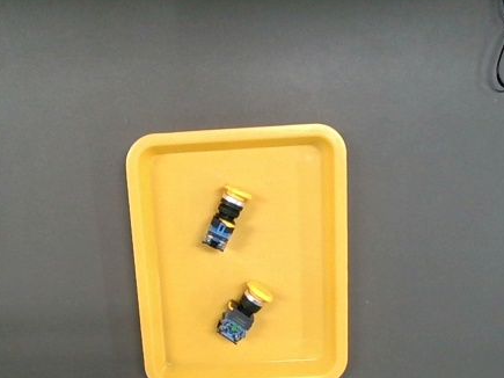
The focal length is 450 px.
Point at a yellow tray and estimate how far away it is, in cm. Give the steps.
Position in the image: (286, 244)
Edges: (136, 264), (347, 253)
Size in the image = √((347 − 136)² + (264 − 253)²) = 211 px
Real size ≈ 26.4 cm
Distance from the camera = focal length × real size ÷ size in the image = 450 × 26.4 ÷ 211 = 56.3 cm
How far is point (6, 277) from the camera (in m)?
0.610
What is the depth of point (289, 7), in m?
0.530
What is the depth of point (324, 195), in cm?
56.4
